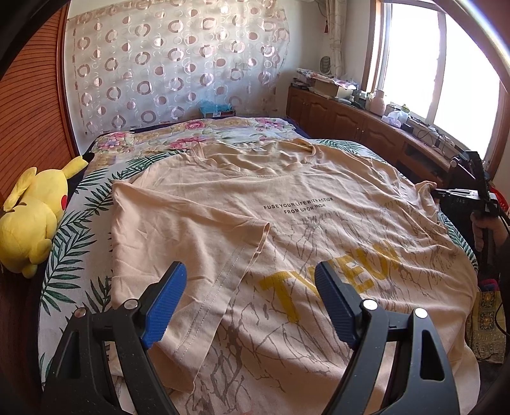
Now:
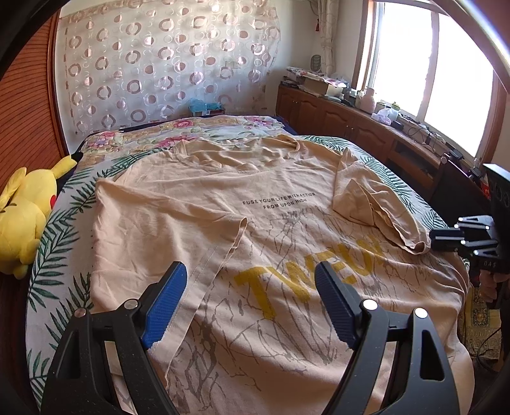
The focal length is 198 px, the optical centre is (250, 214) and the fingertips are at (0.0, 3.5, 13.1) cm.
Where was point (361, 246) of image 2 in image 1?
[378, 250]
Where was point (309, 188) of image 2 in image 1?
[327, 193]
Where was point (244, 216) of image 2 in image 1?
[266, 221]
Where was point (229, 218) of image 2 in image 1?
[252, 223]
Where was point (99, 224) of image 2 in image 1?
[119, 227]
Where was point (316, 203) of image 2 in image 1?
[334, 208]
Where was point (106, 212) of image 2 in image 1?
[125, 215]
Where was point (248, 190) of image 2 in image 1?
[267, 195]
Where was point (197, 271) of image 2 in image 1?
[222, 276]
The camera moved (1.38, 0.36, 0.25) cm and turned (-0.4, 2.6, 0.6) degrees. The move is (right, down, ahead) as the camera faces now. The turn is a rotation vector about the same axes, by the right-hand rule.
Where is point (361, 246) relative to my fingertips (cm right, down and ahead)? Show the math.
Same point in image 1: (378, 250)
Lens distortion: too large to triangulate
Depth by eye ≈ 19.8 cm
Right of the camera ≈ 12.8 cm
Down from the camera ≈ 3.6 cm
From the fingertips = (right, down, depth) − fingertips = (12.8, 3.6, 19.8) − (0.0, 3.5, 13.1) = (12.8, 0.1, 6.7) cm
If I closed now, would that point be between the fingertips? no
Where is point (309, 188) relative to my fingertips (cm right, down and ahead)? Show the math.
Same point in image 1: (327, 193)
Lens distortion: small
Corrected for the turn = (327, 193) rotated by (0.4, -2.6, -0.6) degrees = (317, 191)
Parallax in x = 317 − 309 = 8 px, too small to triangulate
Depth by eye ≈ 27.1 cm
Right of the camera ≈ 8.4 cm
Down from the camera ≈ -3.7 cm
From the fingertips = (right, down, depth) − fingertips = (8.4, -3.7, 27.1) − (0.0, 3.5, 13.1) = (8.4, -7.2, 14.0) cm
If I closed now, would that point be between the fingertips? no
